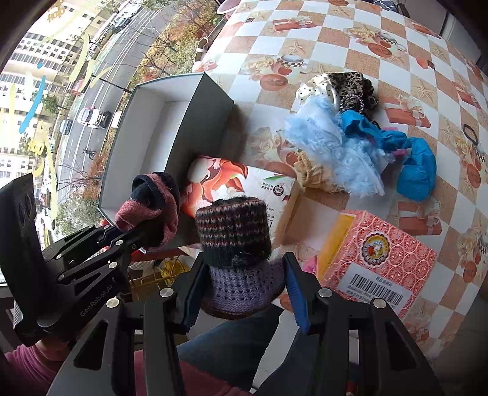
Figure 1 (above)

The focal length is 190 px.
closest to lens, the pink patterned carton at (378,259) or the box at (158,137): the pink patterned carton
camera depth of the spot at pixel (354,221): 12.3 cm
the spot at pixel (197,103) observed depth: 22.9 cm
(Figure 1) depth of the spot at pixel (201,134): 26.4 cm
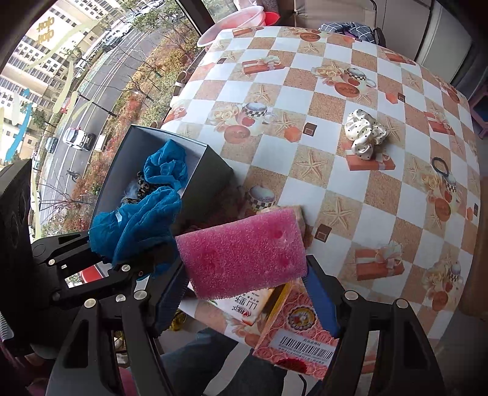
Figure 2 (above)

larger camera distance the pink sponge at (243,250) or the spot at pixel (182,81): the spot at pixel (182,81)
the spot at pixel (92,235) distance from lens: 11.1 cm
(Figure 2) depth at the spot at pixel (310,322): 12.2 cm
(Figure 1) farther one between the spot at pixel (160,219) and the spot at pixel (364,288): the spot at pixel (160,219)
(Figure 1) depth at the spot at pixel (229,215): 9.0 cm
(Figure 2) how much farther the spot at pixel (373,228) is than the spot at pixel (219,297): 14.3 cm
